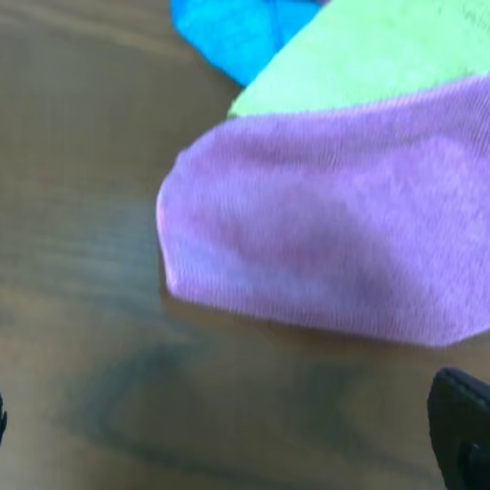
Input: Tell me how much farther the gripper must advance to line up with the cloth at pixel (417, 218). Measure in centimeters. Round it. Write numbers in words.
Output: twelve centimetres
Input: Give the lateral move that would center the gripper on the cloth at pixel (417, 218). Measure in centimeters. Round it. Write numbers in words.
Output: right: ten centimetres
